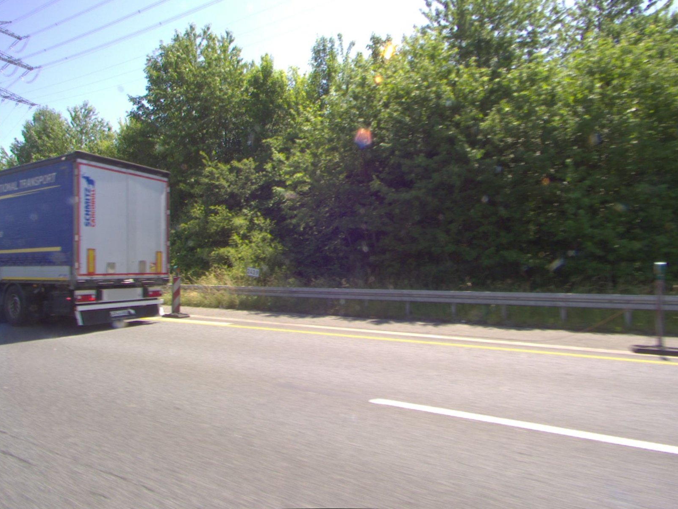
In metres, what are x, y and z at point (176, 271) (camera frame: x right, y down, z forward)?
(-4.39, 0.44, 11.15)

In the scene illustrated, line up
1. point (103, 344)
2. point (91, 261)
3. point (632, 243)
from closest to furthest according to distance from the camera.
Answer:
point (103, 344), point (91, 261), point (632, 243)

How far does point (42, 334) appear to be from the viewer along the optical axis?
9164mm

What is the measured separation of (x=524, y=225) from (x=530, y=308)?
3305mm

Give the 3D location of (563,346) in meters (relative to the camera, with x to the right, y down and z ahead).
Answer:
(4.22, 1.66, 7.90)

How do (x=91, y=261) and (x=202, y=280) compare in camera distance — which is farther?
(x=202, y=280)

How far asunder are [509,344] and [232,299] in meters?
10.1

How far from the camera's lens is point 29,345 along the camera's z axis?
7.86m

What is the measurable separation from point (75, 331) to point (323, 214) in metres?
9.56

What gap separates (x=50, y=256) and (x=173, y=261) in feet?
9.08

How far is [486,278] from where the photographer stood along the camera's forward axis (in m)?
15.4

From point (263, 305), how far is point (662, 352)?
11.0 m

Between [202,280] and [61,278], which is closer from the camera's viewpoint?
[61,278]

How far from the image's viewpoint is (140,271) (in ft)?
33.2

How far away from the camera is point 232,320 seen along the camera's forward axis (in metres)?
11.6

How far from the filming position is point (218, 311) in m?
14.1

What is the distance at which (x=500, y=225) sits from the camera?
47.9ft

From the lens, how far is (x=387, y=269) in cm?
1797

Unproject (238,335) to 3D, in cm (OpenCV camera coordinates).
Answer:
(-220, 170, 905)

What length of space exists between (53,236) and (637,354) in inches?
479

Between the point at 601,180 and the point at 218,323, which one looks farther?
the point at 601,180

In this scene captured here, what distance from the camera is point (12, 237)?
35.0 ft

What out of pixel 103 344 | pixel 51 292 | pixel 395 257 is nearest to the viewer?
pixel 103 344
